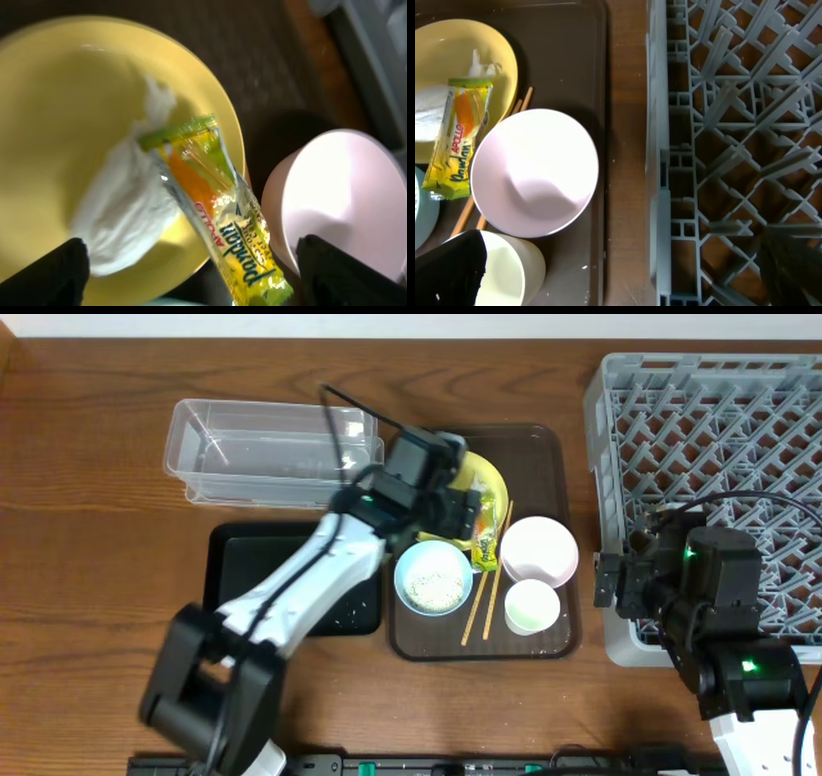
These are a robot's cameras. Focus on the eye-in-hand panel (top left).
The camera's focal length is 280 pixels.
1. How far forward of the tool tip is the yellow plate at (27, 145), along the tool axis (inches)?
3.6 in.
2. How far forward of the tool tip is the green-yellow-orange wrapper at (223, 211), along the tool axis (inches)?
2.8 in.
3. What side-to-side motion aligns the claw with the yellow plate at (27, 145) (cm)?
Left 10.6 cm.
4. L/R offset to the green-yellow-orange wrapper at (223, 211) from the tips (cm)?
Right 2.2 cm.
